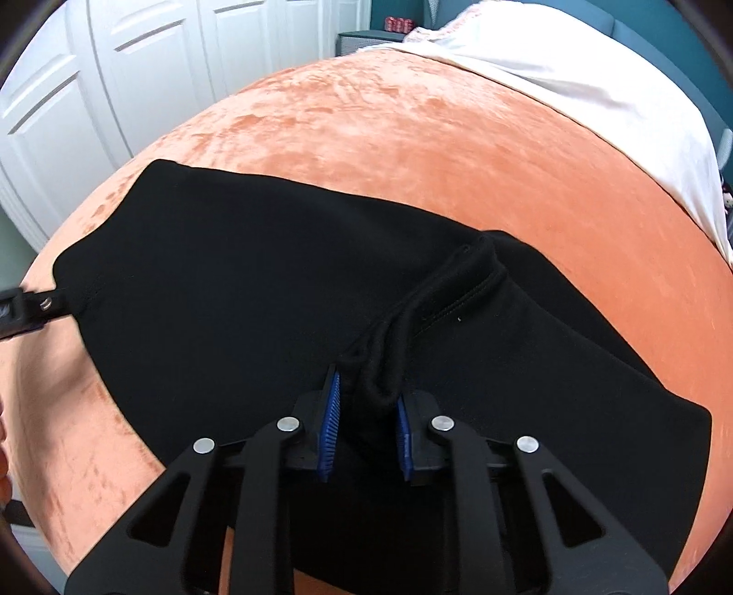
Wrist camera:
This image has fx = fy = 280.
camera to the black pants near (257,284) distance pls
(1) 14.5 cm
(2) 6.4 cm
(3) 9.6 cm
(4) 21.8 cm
(1) 14.5 cm

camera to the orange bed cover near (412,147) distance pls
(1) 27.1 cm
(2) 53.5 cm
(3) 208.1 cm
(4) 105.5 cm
(1) 27.1 cm

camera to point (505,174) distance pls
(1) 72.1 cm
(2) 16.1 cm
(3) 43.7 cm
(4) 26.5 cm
(4) 26.5 cm

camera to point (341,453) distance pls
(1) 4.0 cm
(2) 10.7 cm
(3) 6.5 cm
(2) 10.7 cm

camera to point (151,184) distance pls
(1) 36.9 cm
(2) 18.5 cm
(2) 18.5 cm

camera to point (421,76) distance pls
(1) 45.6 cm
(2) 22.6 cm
(1) 45.6 cm

